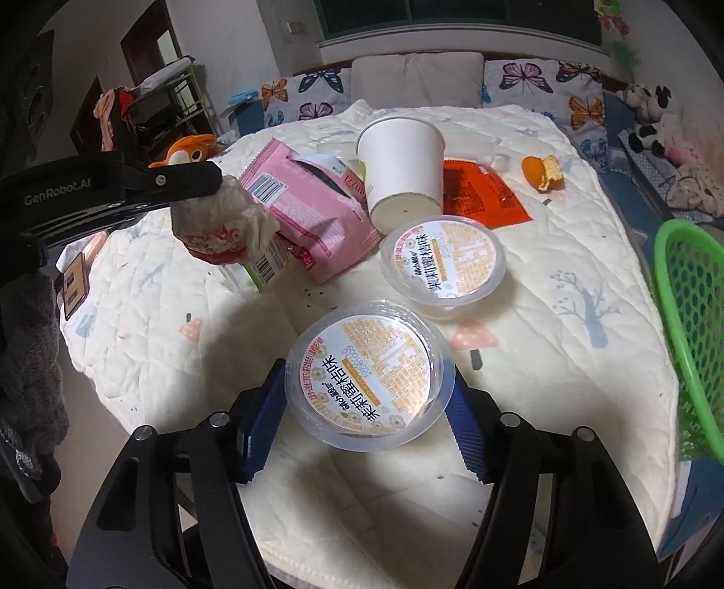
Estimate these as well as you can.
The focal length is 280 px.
Query: The spot at pixel (295, 113) further away than the spot at pixel (282, 326)? Yes or no?
Result: yes
Query: what's the real distance the spot at pixel (282, 326) to the spot at pixel (406, 191)
Answer in a sentence.
Result: The distance separating the spot at pixel (282, 326) and the spot at pixel (406, 191) is roughly 5 inches.
Query: Give the 3D distance separating the spot at pixel (295, 113) and the spot at pixel (137, 388). Answer in a sentence.
Result: The distance of the spot at pixel (295, 113) from the spot at pixel (137, 388) is about 52 inches.
Query: Guess how far the spot at pixel (137, 388) is from the lens. Answer in a sentence.
Result: In this image, the depth of the spot at pixel (137, 388) is roughly 7 inches.
